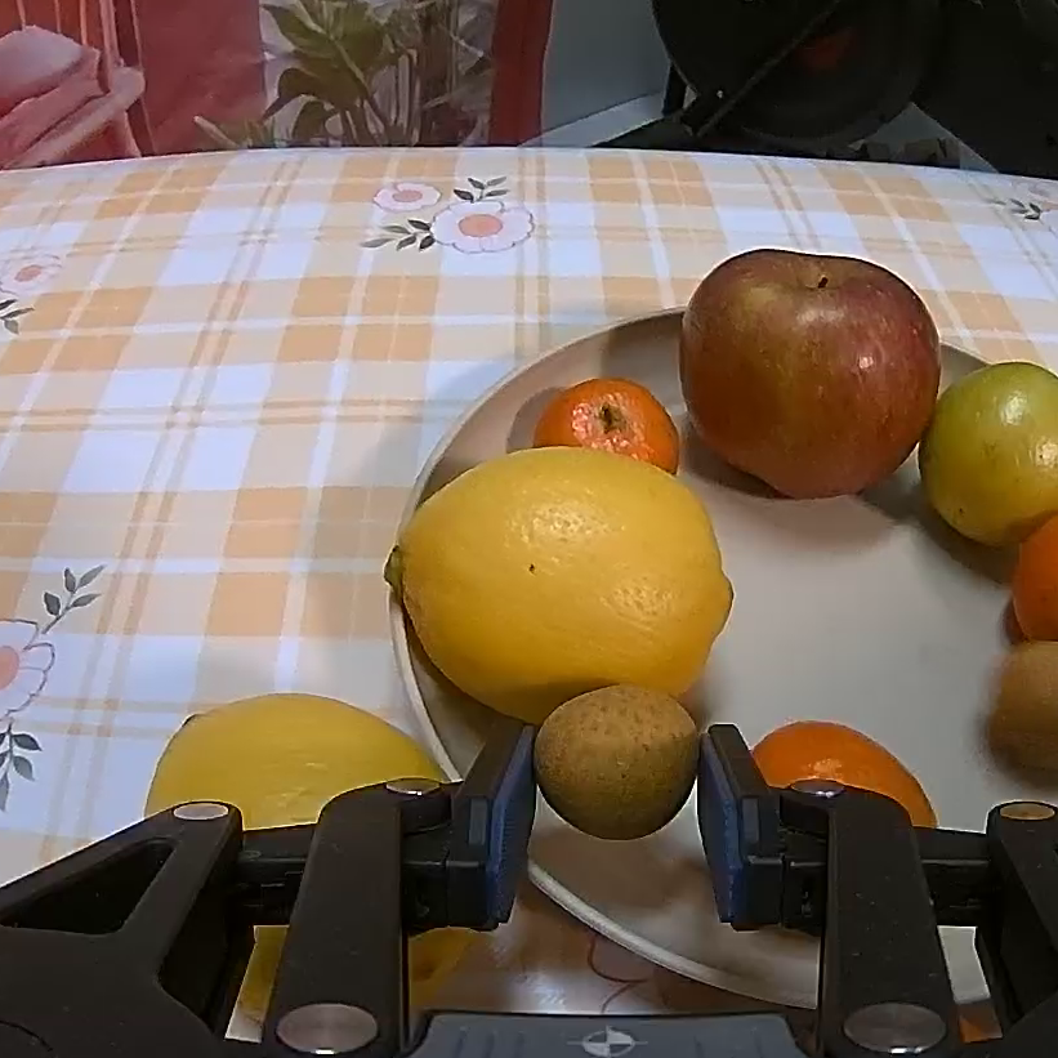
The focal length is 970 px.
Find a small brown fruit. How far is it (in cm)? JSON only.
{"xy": [619, 751], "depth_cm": 14.1}
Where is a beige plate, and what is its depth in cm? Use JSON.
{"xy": [862, 619], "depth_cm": 22.8}
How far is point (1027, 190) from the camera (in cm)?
41.6
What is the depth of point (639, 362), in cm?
26.1
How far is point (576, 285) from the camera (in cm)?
32.4
